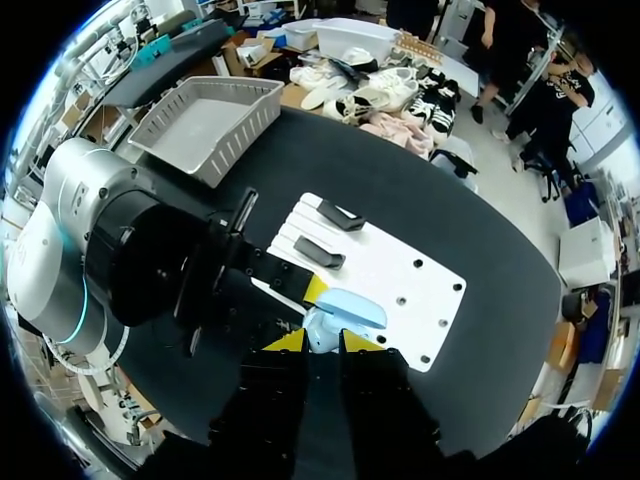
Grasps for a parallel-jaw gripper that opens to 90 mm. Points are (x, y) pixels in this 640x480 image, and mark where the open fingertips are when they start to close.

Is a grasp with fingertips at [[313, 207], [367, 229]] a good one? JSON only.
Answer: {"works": true}

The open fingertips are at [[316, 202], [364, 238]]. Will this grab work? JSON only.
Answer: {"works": true}

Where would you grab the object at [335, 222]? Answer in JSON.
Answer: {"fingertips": [[332, 233], [346, 209]]}

